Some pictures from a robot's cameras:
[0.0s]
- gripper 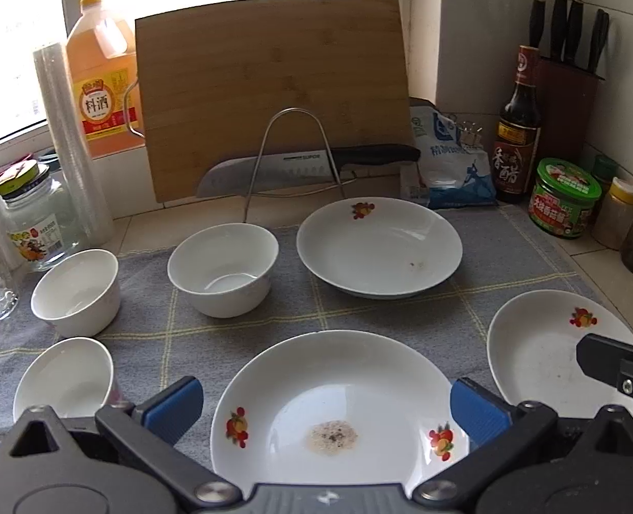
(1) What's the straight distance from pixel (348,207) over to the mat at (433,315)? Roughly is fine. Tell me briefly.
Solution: About 185 mm.
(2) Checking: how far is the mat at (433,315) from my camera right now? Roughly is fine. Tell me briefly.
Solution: The depth is 360 mm.
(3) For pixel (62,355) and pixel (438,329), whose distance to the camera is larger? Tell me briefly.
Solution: Pixel (438,329), it's more distant.
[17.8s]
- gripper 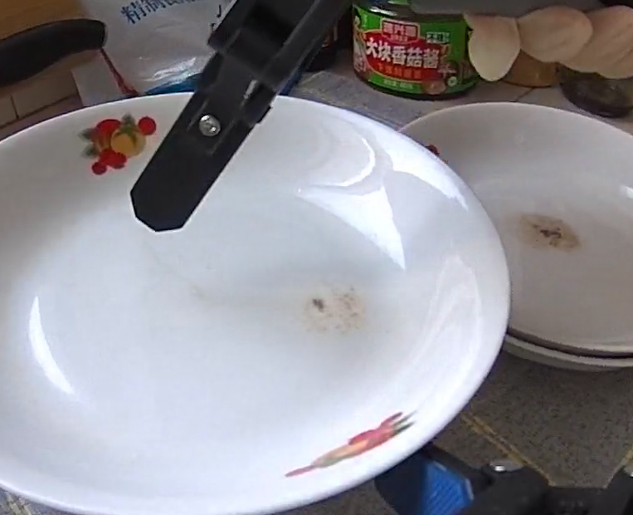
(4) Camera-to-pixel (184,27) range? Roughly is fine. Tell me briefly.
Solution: The depth is 385 mm.
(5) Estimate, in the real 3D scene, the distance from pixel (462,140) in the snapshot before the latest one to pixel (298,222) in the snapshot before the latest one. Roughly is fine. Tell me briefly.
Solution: Estimated: 276 mm.
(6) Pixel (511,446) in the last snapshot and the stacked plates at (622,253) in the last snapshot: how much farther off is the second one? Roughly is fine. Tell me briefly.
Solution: About 67 mm further away.
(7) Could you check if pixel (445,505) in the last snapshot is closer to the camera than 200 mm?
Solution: Yes.
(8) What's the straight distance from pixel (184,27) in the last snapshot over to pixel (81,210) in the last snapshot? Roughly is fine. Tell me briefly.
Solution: My estimate is 227 mm.
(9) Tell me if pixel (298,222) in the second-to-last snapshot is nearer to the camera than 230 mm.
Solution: No.
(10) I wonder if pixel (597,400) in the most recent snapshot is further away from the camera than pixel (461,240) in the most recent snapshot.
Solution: Yes.
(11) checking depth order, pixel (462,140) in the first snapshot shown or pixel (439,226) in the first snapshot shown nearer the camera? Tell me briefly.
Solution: That would be pixel (439,226) in the first snapshot shown.
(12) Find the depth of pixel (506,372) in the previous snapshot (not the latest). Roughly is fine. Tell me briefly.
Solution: The depth is 293 mm.
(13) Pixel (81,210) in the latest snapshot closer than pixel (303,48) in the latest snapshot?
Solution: No.
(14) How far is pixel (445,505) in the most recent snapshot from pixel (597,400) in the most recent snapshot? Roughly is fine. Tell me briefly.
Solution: Estimated: 154 mm.
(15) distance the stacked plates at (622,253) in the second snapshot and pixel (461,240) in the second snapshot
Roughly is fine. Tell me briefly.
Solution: About 155 mm apart.
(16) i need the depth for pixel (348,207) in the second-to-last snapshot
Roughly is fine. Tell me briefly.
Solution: Roughly 479 mm.
